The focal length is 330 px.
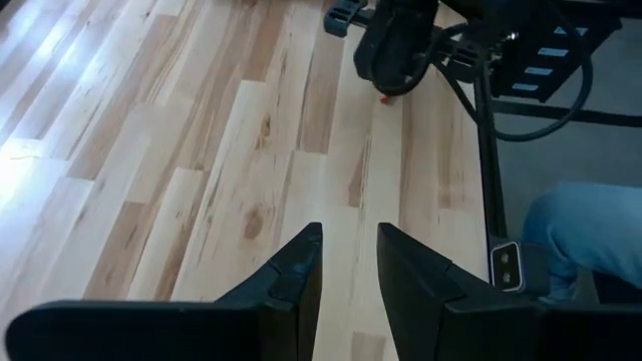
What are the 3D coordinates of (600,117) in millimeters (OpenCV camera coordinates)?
(1302, -307, 1508)

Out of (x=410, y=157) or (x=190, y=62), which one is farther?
(x=190, y=62)

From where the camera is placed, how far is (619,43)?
172.8cm

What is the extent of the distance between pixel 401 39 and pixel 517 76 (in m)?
0.435

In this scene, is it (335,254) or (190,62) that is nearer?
(335,254)

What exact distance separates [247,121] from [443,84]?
270mm

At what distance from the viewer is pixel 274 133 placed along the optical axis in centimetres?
40.7

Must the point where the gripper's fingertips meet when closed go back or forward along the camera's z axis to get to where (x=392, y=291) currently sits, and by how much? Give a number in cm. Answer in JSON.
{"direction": "back", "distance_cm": 2.1}

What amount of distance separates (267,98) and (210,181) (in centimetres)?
13.5

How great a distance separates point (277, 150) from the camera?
396mm

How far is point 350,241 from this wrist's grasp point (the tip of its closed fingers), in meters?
0.242

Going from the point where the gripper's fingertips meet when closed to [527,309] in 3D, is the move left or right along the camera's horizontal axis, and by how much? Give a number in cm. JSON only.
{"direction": "right", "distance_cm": 1.6}

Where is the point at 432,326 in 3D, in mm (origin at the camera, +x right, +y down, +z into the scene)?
(22, 29, 66)

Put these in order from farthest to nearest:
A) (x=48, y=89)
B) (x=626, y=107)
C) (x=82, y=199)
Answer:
(x=626, y=107) → (x=48, y=89) → (x=82, y=199)

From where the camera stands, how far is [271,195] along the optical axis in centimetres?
37.0

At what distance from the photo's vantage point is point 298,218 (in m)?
0.358

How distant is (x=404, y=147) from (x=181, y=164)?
0.271 metres

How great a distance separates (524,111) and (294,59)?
1.443 meters

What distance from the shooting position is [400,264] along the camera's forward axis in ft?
0.268

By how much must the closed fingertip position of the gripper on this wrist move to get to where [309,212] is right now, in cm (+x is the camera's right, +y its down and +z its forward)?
(-2.5, 1.3, 25.2)

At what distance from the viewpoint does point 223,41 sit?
47.9cm

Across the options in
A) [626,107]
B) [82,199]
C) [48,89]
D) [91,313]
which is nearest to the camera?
[91,313]

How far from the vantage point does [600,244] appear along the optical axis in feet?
2.069

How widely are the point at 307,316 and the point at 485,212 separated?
0.348 metres

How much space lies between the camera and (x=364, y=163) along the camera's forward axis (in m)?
0.388

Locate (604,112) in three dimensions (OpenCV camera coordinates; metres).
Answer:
(1.332, -0.333, 1.522)
